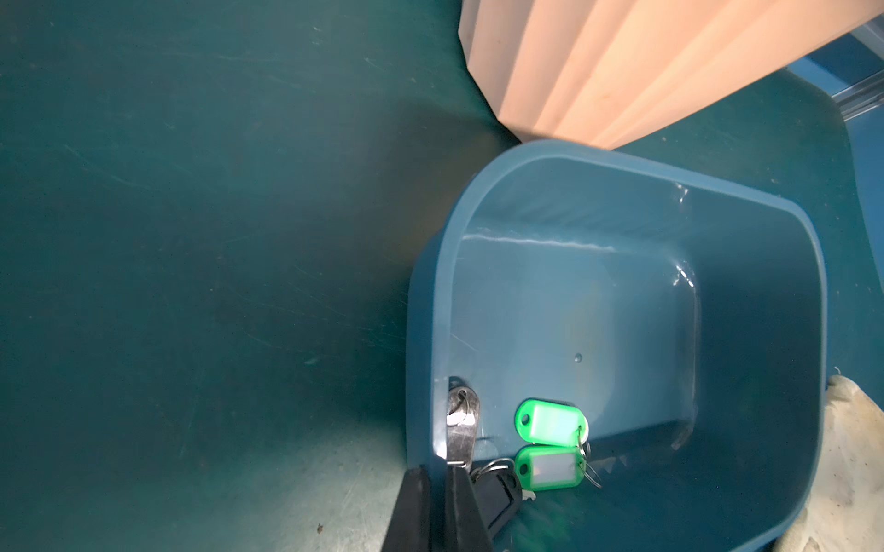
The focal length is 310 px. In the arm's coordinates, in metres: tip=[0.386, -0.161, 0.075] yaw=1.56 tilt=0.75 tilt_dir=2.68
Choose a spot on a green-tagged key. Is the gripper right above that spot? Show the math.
Green-tagged key: at (547, 471)
Going straight down, the gripper lands at: (392, 425)
Gap right in the picture ≈ 0.089 m
Gap up in the picture ≈ -0.030 m
Picture right, in the arm's axes = (cos(yaw), sin(yaw)) = (cos(1.56), sin(1.56)) = (0.011, 1.000)
Picture up, in the arm's axes = (-sin(yaw), cos(yaw)) = (-1.000, 0.011)
Move = gap right × picture right + gap up × picture up = 0.089 × (0.011, 1.000) + (-0.030) × (-1.000, 0.011) = (0.031, 0.089) m
Target = tip + move = (0.386, -0.161) + (0.031, 0.089) = (0.417, -0.072) m
Length of the move = √(0.031² + 0.089²) = 0.094 m
Lined up (within 0.02 m)? 0.094 ≥ 0.02, so no
